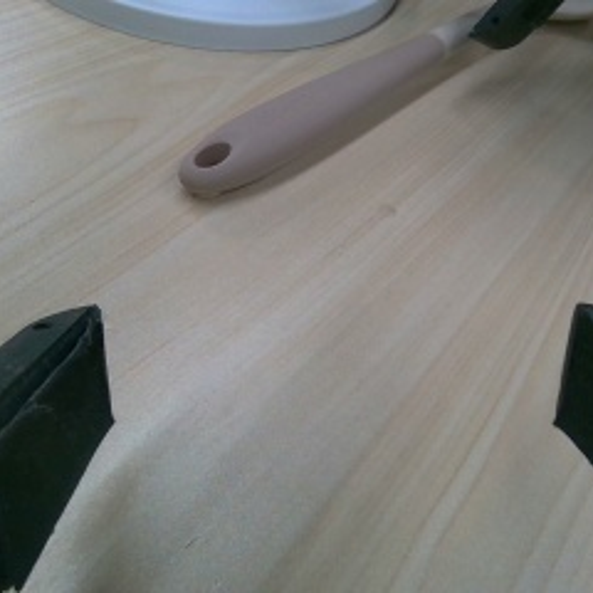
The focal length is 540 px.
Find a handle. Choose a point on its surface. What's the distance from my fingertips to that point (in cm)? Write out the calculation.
Where the fingertips would meet: pixel (327, 332), depth ≈ 11.4 cm
Handle: pixel (275, 129), depth ≈ 18.2 cm
Forward = object depth − fingertip depth = 18.2 − 11.4 = 6.8 cm
Right of the fingertips ≈ -1.2 cm
Down from the fingertips ≈ -6.4 cm
Straight-line distance = √(forward² + right² + down²) = √(6.8² + (-1.2)² + (-6.4)²) = 9.4 cm
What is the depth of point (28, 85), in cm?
19.1
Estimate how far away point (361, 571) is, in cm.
12.2
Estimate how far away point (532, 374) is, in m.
0.160
